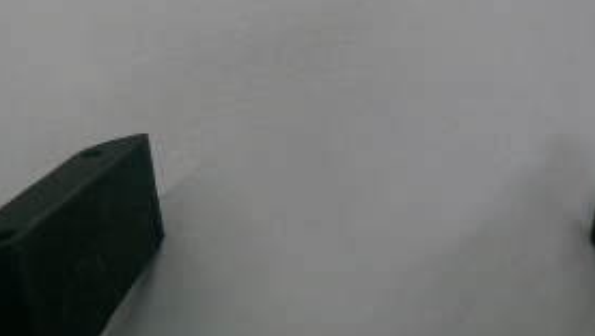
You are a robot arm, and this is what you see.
> Estimate the extra distance from the camera to the spot at pixel (50, 18) compared with the spot at pixel (576, 100).
21 mm.
> What's the range from the camera to the spot at pixel (214, 205)?
104 mm.
> Checking: how far is the spot at pixel (266, 11) from my camera right now?
126 mm.
> What's the depth to the spot at pixel (255, 220)?
102 mm.
> Give an estimate of the distance between the spot at pixel (384, 248) and the spot at pixel (492, 44).
62 mm.
> Tell me the distance between the spot at pixel (255, 220) and the spot at pixel (266, 11).
58 mm.
> What's the camera depth reading for the spot at pixel (384, 248)?
97 mm.
